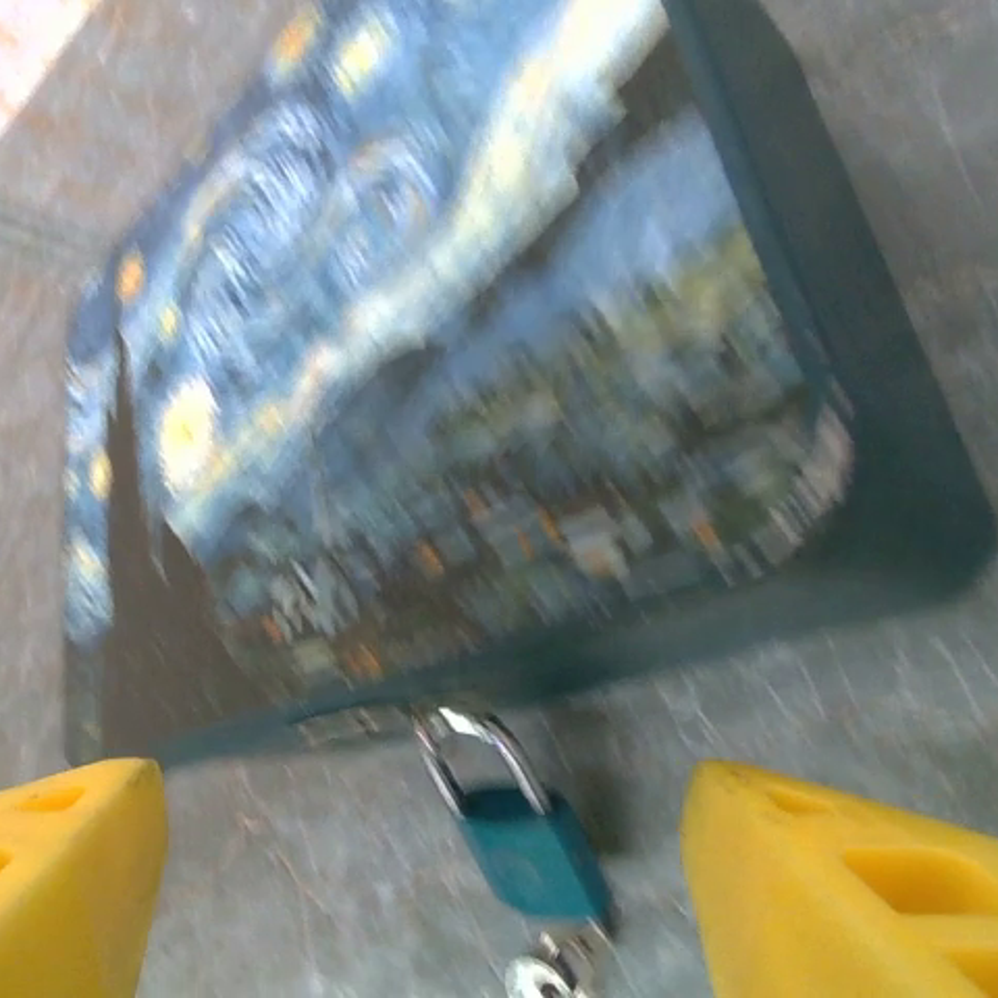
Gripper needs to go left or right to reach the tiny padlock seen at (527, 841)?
right
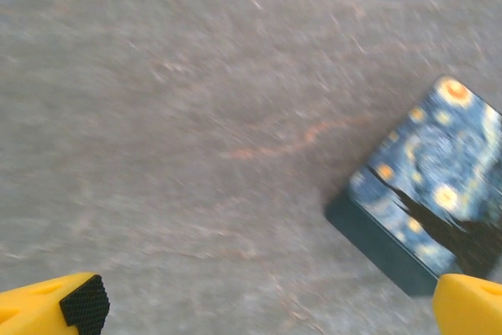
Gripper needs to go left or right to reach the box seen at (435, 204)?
right
